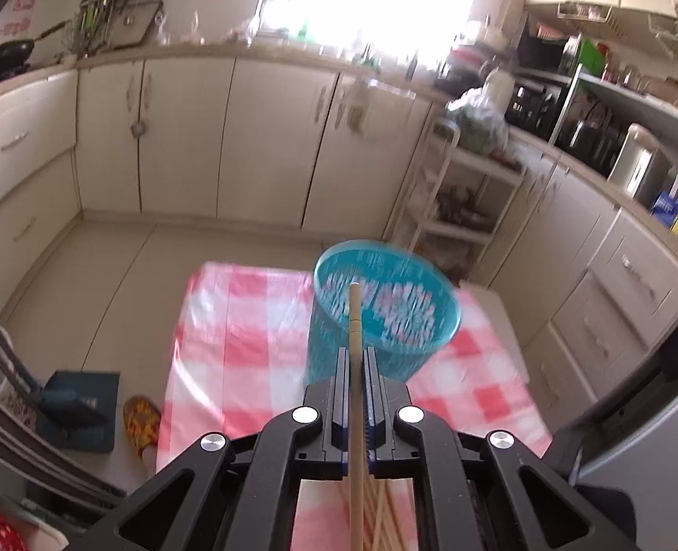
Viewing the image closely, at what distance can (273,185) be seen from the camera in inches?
44.20

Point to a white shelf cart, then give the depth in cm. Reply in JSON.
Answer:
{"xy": [464, 232], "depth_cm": 105.4}

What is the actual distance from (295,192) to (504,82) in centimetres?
105.6

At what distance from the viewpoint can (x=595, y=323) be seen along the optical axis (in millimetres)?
620

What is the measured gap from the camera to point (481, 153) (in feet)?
2.792

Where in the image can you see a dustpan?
(82,401)

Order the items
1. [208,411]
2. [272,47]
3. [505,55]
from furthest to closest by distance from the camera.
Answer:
1. [505,55]
2. [272,47]
3. [208,411]

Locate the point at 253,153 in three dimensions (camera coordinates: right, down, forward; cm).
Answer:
(-32.6, -46.5, 102.5)

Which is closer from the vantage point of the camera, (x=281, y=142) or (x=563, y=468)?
(x=563, y=468)

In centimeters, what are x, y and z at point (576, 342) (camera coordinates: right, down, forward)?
(73.4, 20.5, 68.1)

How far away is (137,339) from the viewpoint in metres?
0.738

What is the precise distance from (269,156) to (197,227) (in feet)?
1.536

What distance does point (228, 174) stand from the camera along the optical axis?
1.063m

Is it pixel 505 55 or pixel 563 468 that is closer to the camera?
pixel 563 468

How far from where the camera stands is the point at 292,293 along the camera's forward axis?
440 millimetres

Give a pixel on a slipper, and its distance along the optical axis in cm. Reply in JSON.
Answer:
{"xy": [142, 422], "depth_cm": 48.6}

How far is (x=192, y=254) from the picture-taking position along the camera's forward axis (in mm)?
1086

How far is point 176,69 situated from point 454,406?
124.9 cm

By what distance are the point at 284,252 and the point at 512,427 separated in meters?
1.078

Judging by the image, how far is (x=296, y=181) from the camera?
112.5cm
